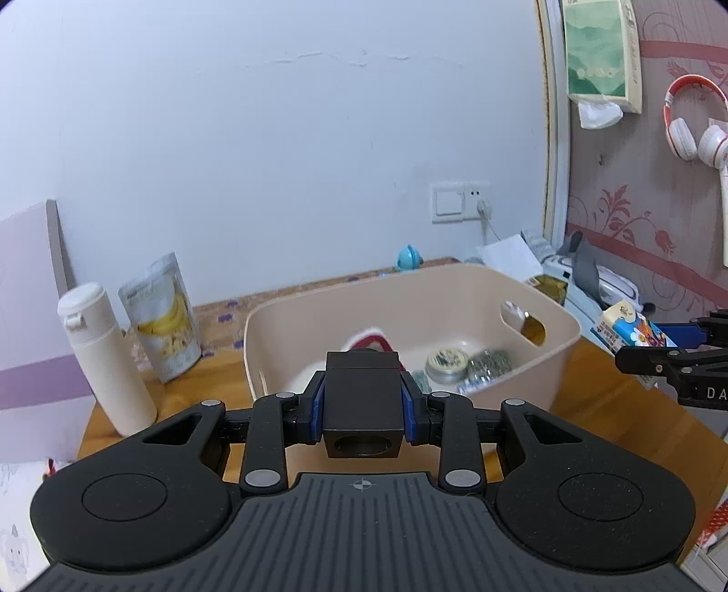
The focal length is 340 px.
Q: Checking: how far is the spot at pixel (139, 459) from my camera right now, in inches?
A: 2.3
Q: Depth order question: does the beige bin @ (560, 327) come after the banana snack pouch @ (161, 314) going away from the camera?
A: no
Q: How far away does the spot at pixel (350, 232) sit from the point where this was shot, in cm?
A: 69.6
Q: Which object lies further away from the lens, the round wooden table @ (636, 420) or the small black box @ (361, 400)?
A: round wooden table
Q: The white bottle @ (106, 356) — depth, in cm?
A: 27.9
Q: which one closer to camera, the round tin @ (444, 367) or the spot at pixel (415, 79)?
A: round tin @ (444, 367)
